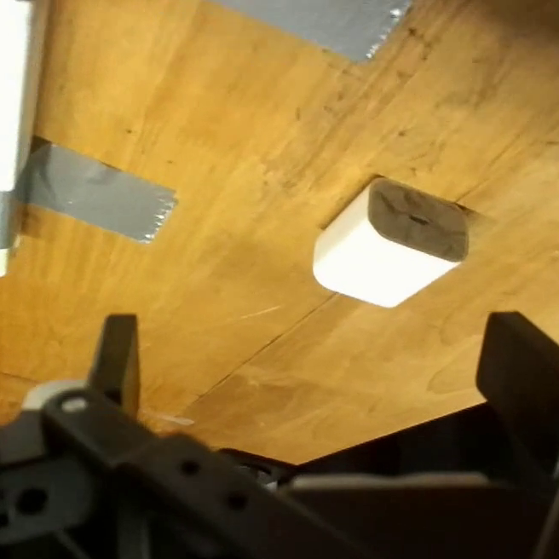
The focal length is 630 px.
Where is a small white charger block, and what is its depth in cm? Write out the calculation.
Location: (393, 242)
Endpoints: (330, 223), (451, 269)
Apparent span = sqrt((451 - 330)^2 + (269 - 223)^2) = 129 px
True span ≈ 4.9 cm
Distance = focal length * true span / apparent span = 630 * 4.9 / 129 = 23.9 cm
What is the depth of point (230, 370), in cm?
43.8
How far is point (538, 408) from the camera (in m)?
0.133
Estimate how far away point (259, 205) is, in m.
0.264
